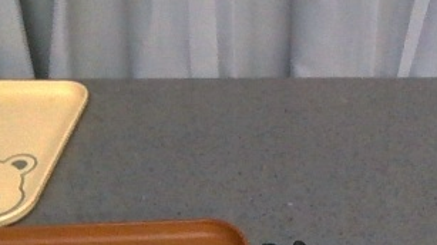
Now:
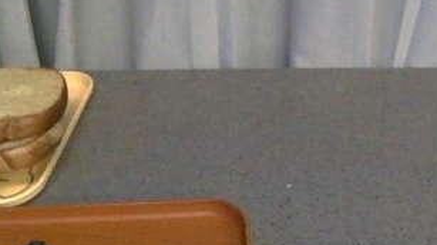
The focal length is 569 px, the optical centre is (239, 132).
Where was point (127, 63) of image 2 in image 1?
[123, 71]
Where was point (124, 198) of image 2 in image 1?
[119, 217]
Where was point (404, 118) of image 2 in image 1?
[410, 132]
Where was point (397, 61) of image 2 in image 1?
[402, 70]
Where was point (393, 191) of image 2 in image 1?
[399, 210]
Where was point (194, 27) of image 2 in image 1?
[192, 35]
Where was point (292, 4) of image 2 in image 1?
[294, 12]
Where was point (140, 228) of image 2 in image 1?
out of view
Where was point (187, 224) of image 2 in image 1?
out of view
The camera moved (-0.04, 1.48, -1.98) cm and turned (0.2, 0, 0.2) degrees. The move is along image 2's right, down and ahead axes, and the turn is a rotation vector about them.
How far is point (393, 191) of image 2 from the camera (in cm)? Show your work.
Match in image 1: (399, 210)
Lens distortion: small
Corrected for the turn = (399, 210) rotated by (-0.2, 0, -0.2) degrees = (399, 211)
Shift in y = 211 - 191 = 20 px
Pixels from centre = 211 - 132 = 79 px
Depth = (focal length · move down - pixels from centre · move ahead) / shift = (569 · 1.48 - 79 · (-1.98)) / 20 = (842.12 - (-156.42)) / 20 = 998.54 / 20 = 49.9 cm
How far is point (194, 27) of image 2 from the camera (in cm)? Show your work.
Match in image 1: (192, 35)
Lens distortion: small
Corrected for the turn = (192, 35) rotated by (-0.2, 0, -0.2) degrees = (192, 37)
Shift in y = 37 - 27 = 10 px
Pixels from centre = 37 - 132 = -95 px
Depth = (focal length · move down - pixels from centre · move ahead) / shift = (569 · 1.48 - (-95) · (-1.98)) / 10 = (842.12 - 188.1) / 10 = 654.02 / 10 = 65.4 cm
